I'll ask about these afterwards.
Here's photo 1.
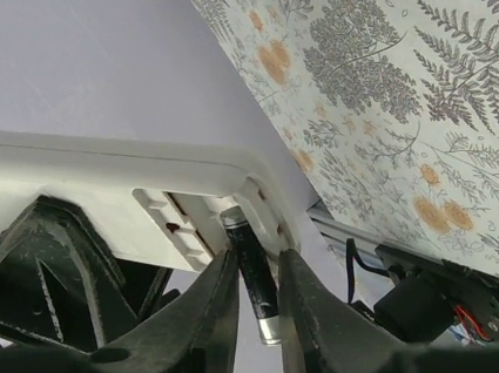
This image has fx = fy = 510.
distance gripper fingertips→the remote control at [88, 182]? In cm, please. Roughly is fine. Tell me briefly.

Looks like 5 centimetres.

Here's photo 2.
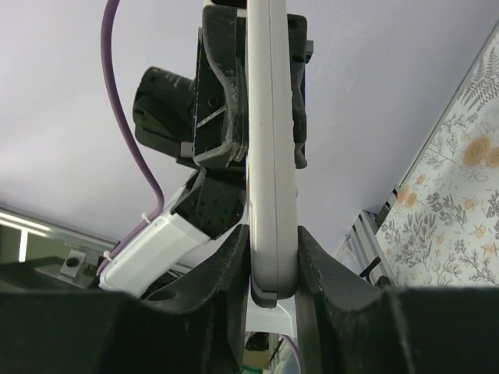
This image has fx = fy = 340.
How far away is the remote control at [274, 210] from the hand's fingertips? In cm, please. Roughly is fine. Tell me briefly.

About 4 centimetres.

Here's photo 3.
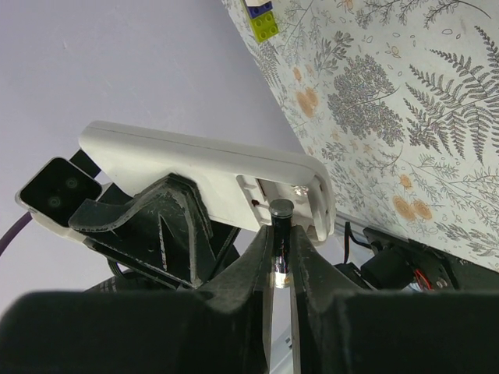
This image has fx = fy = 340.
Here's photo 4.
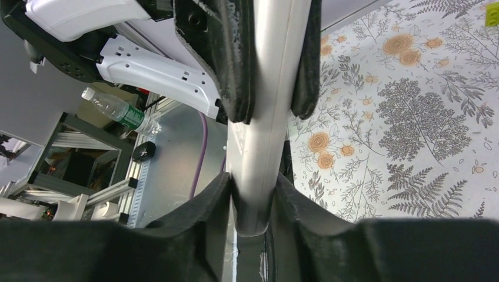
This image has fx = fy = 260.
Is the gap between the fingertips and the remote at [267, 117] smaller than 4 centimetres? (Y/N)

N

